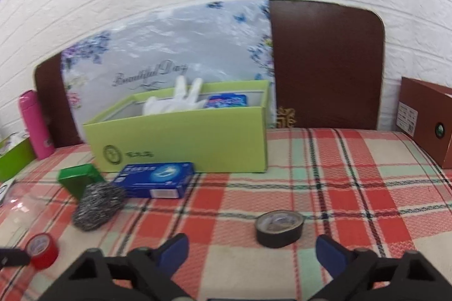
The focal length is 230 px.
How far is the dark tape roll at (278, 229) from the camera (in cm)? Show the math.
Real span ≈ 4.2 cm
Edges: (255, 229), (302, 229)
Span in pixels = 302 - 255 = 47 px
Distance = focal length × real span / span in pixels = 230 × 4.2 / 47 = 20.6 cm
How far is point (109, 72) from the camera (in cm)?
38.2
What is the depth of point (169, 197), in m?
0.265
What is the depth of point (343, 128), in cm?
41.9
